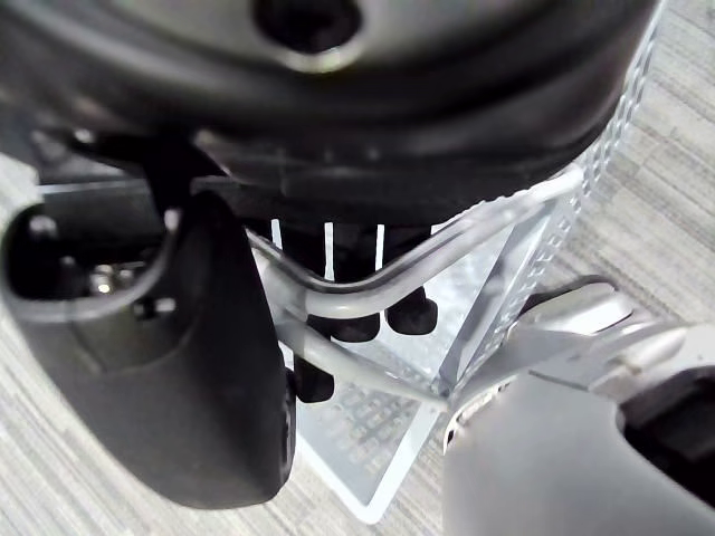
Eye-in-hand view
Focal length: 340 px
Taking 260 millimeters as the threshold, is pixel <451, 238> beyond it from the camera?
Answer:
No.
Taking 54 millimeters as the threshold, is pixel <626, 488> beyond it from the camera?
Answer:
Yes.
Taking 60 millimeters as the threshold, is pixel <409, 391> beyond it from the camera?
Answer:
Yes.
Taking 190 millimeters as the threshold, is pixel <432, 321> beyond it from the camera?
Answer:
No.
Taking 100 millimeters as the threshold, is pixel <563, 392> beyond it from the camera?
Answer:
Yes.
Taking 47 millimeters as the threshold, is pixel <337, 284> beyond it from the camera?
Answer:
Yes.
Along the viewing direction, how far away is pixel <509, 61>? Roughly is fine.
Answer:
The depth is 44 millimeters.
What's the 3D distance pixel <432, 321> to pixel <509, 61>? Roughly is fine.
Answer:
Approximately 98 millimeters.
